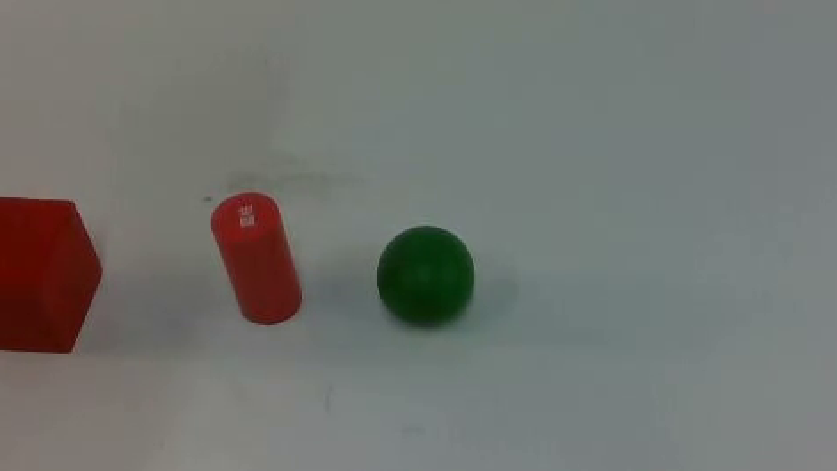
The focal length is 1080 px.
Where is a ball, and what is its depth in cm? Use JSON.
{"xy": [423, 274], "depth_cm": 45.9}
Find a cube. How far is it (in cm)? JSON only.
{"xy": [15, 271], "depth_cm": 44.9}
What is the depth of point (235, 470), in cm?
43.9
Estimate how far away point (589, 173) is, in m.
0.542
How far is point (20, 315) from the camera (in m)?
0.460
